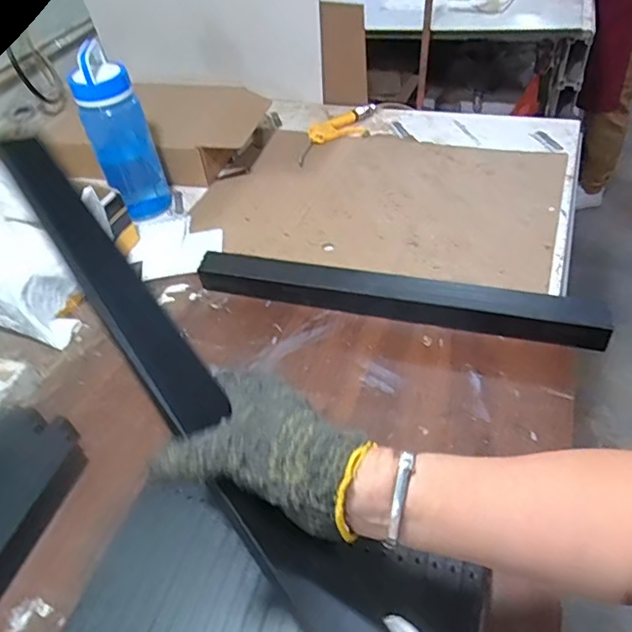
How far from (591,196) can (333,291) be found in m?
2.163

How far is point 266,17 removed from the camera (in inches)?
47.90

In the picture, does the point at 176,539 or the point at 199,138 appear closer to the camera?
the point at 176,539

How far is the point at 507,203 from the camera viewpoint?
37.17 inches

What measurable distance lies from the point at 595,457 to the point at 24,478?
56.6cm

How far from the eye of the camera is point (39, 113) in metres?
1.362

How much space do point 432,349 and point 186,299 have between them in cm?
37.6

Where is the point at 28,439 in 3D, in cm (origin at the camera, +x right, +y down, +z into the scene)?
(-32.7, 14.0, 61.3)

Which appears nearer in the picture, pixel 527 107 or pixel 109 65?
pixel 109 65

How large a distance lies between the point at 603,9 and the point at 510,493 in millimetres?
2098

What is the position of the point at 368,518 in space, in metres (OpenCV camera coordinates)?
(0.030, 0.115, 0.306)

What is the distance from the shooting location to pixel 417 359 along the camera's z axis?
2.281 feet

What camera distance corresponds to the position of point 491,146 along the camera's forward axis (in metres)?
1.109

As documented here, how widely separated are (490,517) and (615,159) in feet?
8.739

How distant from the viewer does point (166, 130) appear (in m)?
1.197

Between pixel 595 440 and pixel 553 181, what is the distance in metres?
0.882

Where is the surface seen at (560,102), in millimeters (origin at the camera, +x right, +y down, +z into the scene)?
(850, -739, 1868)

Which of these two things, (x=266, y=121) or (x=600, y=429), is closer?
(x=266, y=121)

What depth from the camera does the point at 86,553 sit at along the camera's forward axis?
55.1 centimetres

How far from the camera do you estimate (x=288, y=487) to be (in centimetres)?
29.8

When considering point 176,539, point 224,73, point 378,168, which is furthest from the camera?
point 224,73

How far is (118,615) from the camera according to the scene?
18.29 inches

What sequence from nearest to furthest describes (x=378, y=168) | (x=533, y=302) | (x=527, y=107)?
(x=533, y=302), (x=378, y=168), (x=527, y=107)
